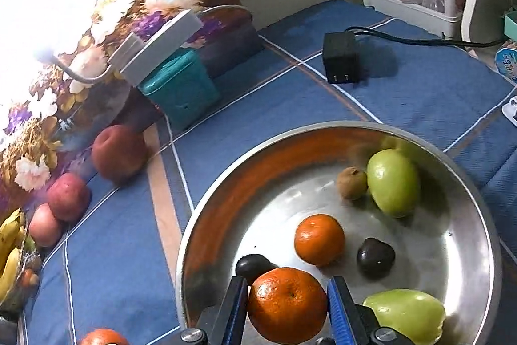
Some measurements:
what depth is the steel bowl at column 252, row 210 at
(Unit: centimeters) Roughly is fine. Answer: I'd say 24 centimeters.
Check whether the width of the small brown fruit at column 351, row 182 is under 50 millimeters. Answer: Yes.
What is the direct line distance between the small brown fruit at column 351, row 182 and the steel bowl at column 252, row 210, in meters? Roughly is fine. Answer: Around 0.09 meters, point to point.
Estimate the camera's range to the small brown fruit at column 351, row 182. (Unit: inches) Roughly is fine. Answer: Somewhere near 8 inches.
